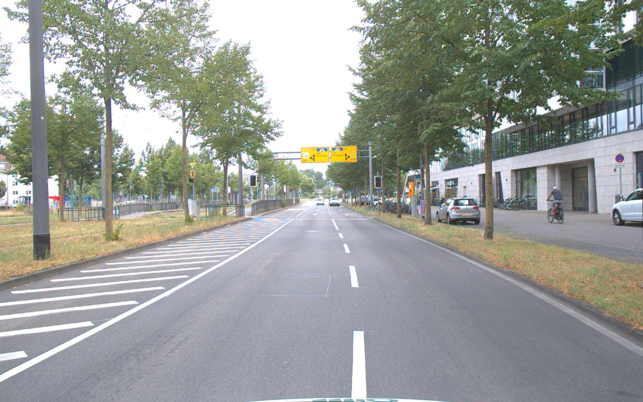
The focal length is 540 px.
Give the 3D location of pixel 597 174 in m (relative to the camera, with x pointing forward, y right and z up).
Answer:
(35.81, 17.96, 1.46)

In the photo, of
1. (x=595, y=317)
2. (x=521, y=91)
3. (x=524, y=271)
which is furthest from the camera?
(x=521, y=91)

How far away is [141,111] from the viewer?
16.1 meters

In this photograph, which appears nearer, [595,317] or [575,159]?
[595,317]

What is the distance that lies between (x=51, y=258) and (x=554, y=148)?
39.1 metres

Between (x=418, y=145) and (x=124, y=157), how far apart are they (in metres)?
57.6

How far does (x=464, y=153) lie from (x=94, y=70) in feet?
56.0

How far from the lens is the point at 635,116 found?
105ft

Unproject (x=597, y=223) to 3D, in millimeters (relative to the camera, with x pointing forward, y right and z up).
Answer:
(26257, 13134, -1203)

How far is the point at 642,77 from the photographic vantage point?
115 ft

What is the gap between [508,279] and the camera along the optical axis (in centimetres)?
1001

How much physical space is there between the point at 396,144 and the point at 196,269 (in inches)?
924

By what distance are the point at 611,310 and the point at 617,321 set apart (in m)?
0.41

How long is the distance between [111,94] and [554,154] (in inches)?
1417

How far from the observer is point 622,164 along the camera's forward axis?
2695cm

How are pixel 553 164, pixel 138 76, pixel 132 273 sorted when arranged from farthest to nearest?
pixel 553 164, pixel 138 76, pixel 132 273

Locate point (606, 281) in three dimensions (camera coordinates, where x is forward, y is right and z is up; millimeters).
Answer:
(8444, 4367, -1244)

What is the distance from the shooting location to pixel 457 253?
14863 mm

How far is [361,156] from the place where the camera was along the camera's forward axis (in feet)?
220

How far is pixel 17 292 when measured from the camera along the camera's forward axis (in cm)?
880

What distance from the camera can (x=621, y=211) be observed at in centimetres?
2442

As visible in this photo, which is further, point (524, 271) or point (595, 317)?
point (524, 271)

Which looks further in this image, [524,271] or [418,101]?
[418,101]
